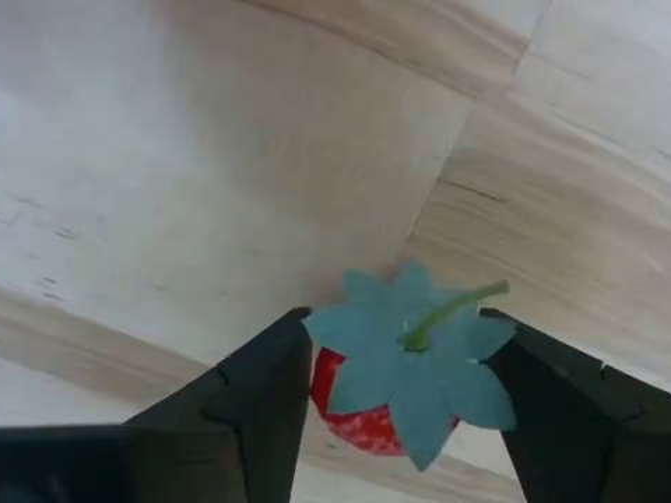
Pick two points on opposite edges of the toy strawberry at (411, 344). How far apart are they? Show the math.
Real size ≈ 4.3 cm
Opposite edges: (403, 268), (425, 468)
Size in pixels = √((425 - 403)² + (468 - 268)²) = 201 px
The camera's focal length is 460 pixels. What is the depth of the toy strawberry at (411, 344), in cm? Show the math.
Depth = focal length · real size / size in pixels = 460 · 4.3 / 201 = 9.8 cm
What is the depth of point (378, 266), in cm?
10.9
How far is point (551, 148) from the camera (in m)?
0.10
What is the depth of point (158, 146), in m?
0.10
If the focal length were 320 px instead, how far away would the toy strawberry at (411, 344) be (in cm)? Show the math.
Depth = focal length · real size / size in pixels = 320 · 4.3 / 201 = 6.8 cm
